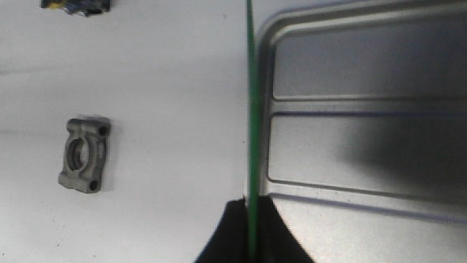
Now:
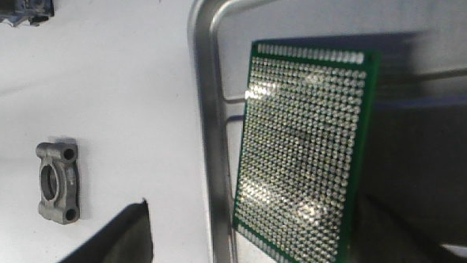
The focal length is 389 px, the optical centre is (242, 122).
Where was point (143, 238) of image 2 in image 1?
on the gripper
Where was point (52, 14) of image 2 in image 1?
[107, 10]
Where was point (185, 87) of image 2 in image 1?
[236, 86]
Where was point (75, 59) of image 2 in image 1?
[125, 50]
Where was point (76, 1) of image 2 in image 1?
[137, 3]
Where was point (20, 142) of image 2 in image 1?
[39, 118]
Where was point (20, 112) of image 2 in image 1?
[47, 90]
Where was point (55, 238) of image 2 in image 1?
[64, 208]
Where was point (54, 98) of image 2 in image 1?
[92, 81]
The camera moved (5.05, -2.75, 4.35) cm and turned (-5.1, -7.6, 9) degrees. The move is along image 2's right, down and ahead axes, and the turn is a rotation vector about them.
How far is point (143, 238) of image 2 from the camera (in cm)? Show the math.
Same point in image 1: it moves with the camera, so can't triangulate
Depth ~ 10.8 cm
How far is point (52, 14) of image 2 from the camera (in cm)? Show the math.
Same point in image 1: (107, 10)
Lens distortion: small
Corrected for the turn = (107, 10) rotated by (5.1, 7.6, -9) degrees = (141, -5)
Disparity in x = 141 - 52 = 89 px
Pixels from centre = 141 - 242 = -101 px
Depth = (focal length * move right - pixels from centre * move ahead) / disparity = (389 * 5.05 - (-101) * 4.35) / 89 = (1964.45 - (-439.35)) / 89 = 2403.8 / 89 = 27.0 cm
